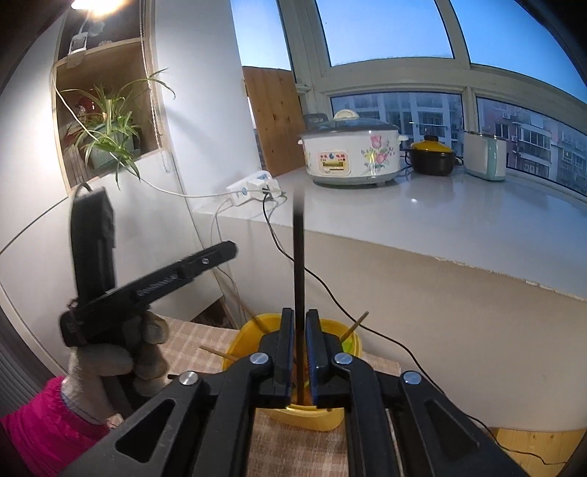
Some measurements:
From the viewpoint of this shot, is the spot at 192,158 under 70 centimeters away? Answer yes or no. yes
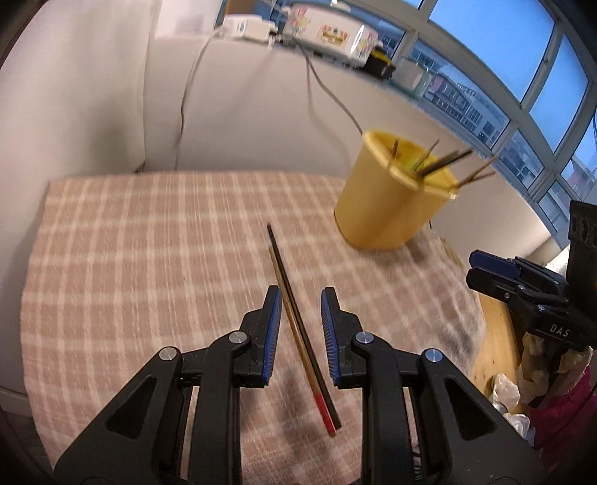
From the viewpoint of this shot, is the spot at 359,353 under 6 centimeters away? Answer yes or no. no
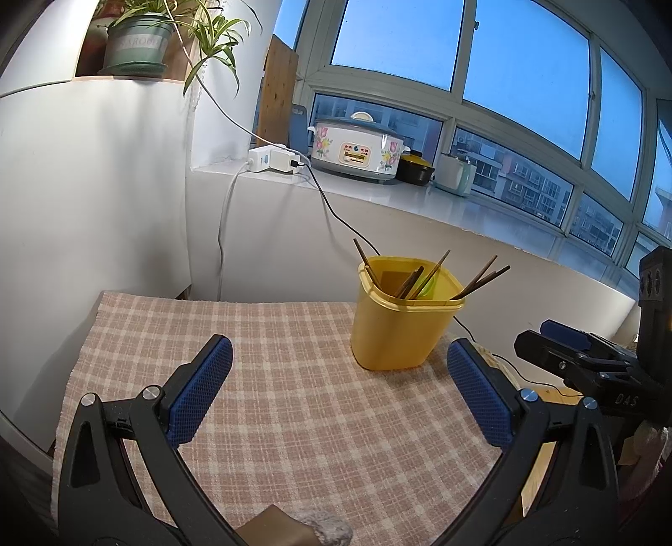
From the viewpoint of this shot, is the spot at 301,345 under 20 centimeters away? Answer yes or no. no
